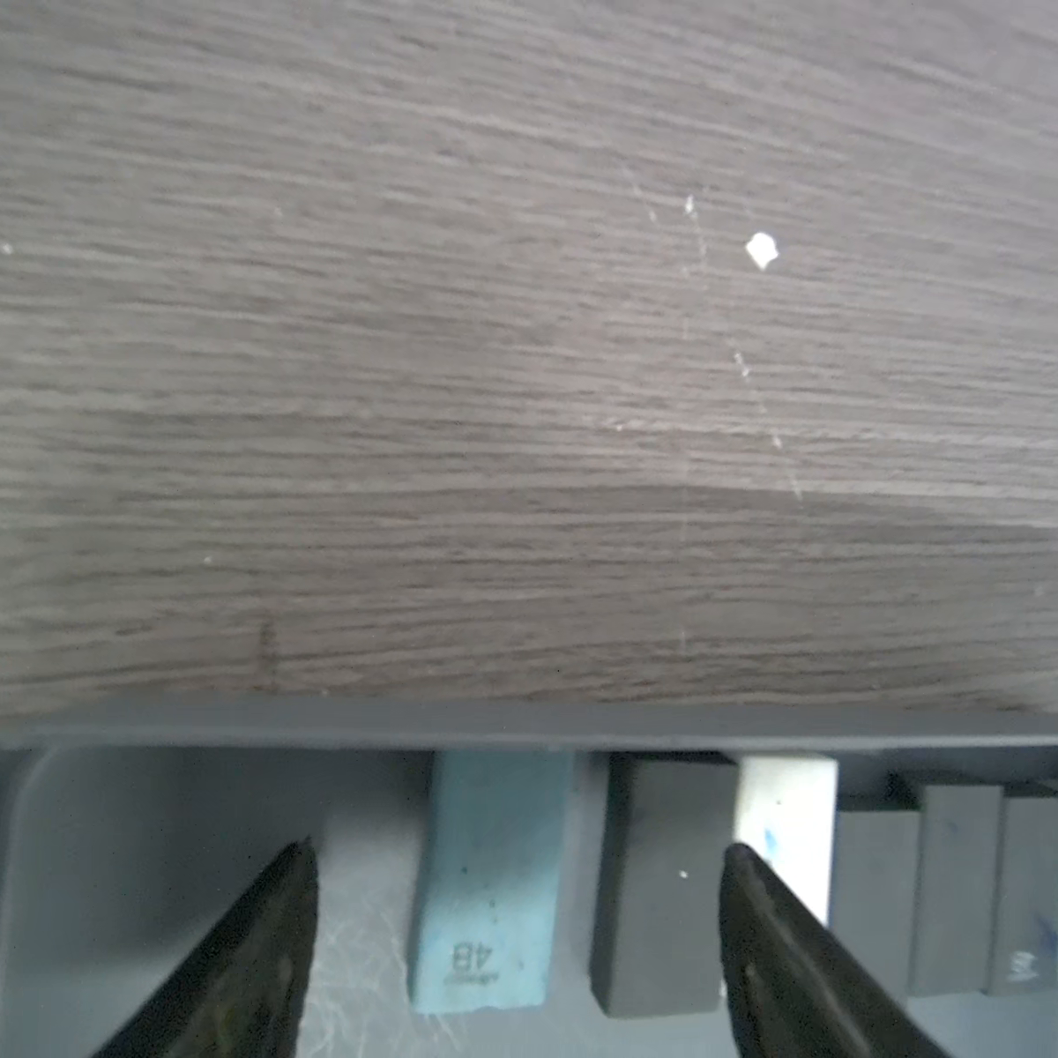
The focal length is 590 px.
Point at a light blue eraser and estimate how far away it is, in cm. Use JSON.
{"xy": [491, 880], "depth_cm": 10.8}
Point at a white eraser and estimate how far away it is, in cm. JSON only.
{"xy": [788, 816], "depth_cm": 12.3}
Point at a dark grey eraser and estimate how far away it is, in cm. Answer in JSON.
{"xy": [661, 889], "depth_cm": 11.8}
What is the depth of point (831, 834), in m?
0.127
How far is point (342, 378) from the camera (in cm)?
10.7
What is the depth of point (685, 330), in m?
0.126
